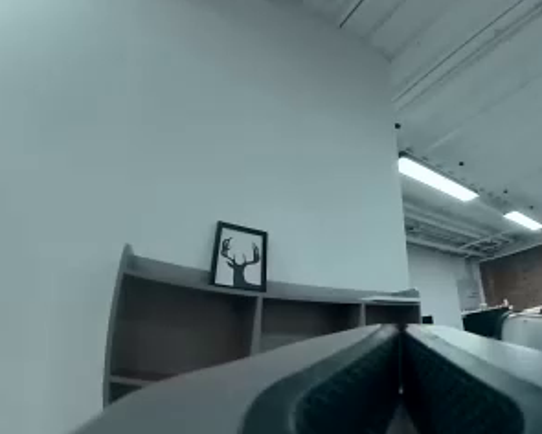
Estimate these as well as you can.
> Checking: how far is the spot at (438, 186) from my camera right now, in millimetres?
roughly 2224 millimetres
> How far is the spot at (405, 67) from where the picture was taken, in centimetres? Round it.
roughly 161 centimetres
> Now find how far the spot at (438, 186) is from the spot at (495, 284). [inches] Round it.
roughly 144 inches
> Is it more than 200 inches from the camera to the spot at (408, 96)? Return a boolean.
false
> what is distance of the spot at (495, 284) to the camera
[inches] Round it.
roughly 161 inches
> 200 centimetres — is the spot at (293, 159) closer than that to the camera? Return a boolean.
true
